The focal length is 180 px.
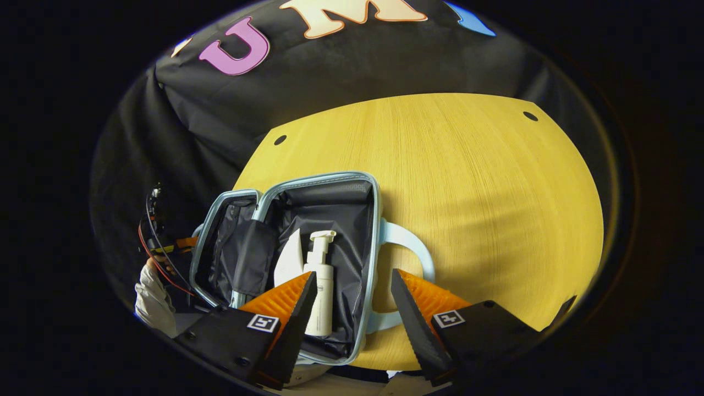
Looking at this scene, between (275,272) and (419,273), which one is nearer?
(419,273)

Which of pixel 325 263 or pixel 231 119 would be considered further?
pixel 231 119

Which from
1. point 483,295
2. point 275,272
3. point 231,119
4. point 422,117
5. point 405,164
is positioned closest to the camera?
point 483,295

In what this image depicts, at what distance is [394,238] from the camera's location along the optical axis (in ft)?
0.746

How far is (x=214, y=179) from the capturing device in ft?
2.615

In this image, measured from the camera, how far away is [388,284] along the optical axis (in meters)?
0.235

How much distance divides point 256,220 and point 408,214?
272mm

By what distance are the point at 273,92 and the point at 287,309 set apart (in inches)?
29.12

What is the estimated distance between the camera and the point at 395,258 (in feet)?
0.835

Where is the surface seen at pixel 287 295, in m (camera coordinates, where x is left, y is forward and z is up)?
(0.044, 0.100, -0.071)

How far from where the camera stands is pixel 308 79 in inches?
17.97

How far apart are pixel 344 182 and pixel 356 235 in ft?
0.318

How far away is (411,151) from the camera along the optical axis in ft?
1.156

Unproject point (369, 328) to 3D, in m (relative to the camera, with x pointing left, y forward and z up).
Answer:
(-0.023, 0.170, -0.179)

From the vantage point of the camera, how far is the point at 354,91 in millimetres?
505

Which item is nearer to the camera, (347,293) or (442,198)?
(347,293)

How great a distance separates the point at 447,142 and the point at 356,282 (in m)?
0.362

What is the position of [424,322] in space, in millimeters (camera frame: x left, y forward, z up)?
(-39, 67, -71)

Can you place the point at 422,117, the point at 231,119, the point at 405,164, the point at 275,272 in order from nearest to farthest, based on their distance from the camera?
1. the point at 275,272
2. the point at 405,164
3. the point at 422,117
4. the point at 231,119

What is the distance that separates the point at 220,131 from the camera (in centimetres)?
67.1

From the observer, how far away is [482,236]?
0.714 feet

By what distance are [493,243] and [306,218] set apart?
33.6 centimetres

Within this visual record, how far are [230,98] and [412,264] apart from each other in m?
0.903
